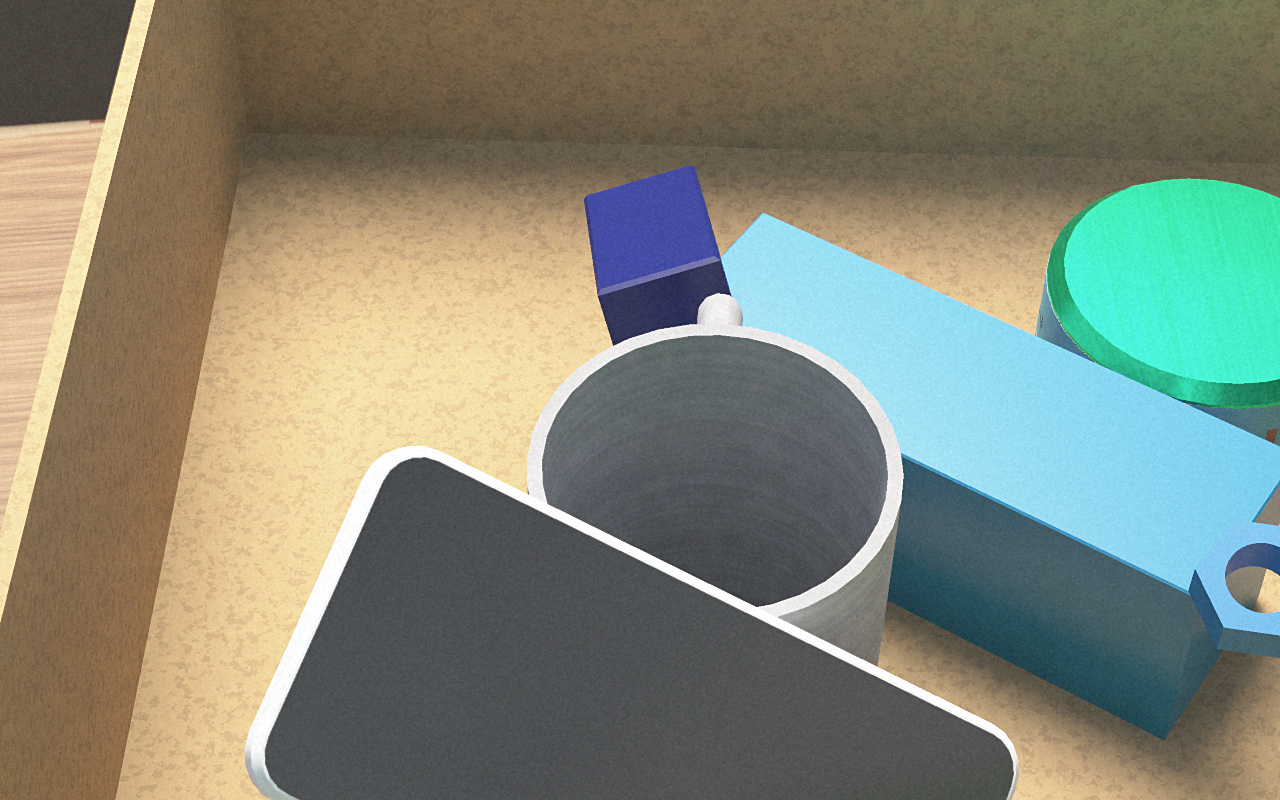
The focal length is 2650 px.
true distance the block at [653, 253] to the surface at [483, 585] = 163 mm
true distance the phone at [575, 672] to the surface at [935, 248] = 299 mm
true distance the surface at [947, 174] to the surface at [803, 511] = 216 mm
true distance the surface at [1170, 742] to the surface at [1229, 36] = 218 mm
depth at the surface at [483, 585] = 474 mm
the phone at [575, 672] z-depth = 479 mm
